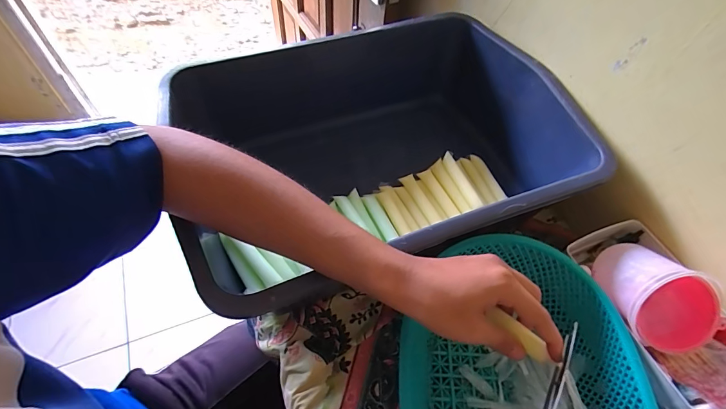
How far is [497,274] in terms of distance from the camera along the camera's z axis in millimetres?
290

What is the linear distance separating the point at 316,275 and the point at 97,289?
3.623 feet

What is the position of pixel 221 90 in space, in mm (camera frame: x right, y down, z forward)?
(-211, -169, 556)

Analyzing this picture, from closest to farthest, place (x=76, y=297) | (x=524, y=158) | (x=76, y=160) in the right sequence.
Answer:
1. (x=76, y=160)
2. (x=524, y=158)
3. (x=76, y=297)

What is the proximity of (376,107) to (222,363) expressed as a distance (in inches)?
18.48

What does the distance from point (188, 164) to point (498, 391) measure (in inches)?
15.94

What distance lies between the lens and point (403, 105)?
0.65 meters

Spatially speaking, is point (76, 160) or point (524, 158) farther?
point (524, 158)

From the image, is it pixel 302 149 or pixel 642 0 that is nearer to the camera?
pixel 642 0

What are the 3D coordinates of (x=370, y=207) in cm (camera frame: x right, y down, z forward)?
(1.1, 0.4, 54.9)

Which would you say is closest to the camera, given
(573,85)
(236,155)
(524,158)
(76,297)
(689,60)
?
(236,155)

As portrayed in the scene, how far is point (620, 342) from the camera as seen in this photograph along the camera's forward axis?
1.238ft

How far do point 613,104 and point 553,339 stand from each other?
1.044 feet

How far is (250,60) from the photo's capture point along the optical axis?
0.54 metres

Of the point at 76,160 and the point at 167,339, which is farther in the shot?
the point at 167,339

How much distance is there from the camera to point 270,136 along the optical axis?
24.54 inches

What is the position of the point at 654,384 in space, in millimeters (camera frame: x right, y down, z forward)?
(292, 181, 370)

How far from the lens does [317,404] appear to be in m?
0.41

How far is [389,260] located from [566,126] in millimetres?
343

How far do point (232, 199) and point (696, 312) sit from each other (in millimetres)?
471

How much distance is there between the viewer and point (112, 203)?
286 mm

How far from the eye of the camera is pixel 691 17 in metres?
0.36

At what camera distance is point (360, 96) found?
0.63 meters
